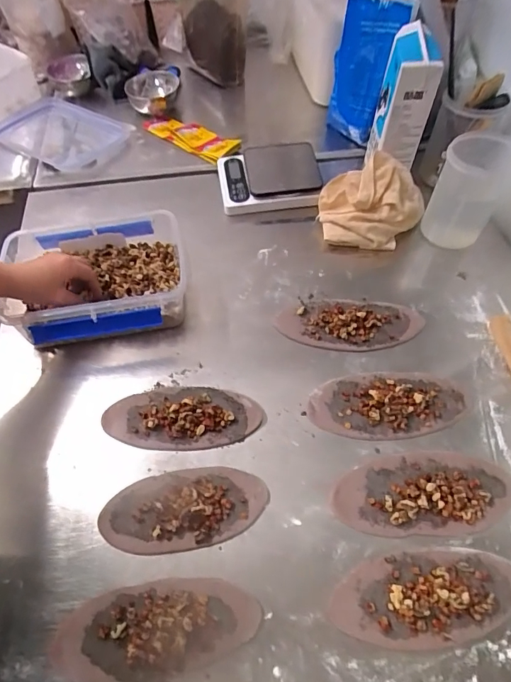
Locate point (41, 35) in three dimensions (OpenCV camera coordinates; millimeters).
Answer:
(-462, -652, 942)

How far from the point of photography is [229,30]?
883 mm

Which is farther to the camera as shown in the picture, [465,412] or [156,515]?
[465,412]

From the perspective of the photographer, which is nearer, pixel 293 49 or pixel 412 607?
pixel 412 607

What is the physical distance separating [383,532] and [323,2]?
80.0cm

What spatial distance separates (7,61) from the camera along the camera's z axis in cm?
95.1

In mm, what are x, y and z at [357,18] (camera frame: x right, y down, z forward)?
(155, -497, 722)

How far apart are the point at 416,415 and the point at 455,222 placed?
32.4 cm

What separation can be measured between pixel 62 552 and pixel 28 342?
290 millimetres

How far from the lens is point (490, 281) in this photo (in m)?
0.676

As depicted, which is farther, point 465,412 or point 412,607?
point 465,412

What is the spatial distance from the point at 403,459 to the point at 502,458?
114 mm

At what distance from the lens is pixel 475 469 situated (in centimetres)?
50.0

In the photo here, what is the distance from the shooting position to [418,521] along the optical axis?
1.526 ft

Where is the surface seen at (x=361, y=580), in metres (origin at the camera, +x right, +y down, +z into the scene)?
(0.109, 0.249, 0.431)

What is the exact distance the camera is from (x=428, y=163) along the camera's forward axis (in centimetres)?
79.7

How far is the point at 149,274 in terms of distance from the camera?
629mm

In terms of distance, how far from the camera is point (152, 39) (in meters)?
1.060

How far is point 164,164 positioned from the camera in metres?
0.850

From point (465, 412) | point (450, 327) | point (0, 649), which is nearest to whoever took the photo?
point (0, 649)

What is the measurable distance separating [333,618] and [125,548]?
23.0 centimetres

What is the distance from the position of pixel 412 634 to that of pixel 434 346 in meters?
0.351

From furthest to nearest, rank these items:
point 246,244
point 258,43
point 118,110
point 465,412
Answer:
1. point 258,43
2. point 118,110
3. point 246,244
4. point 465,412
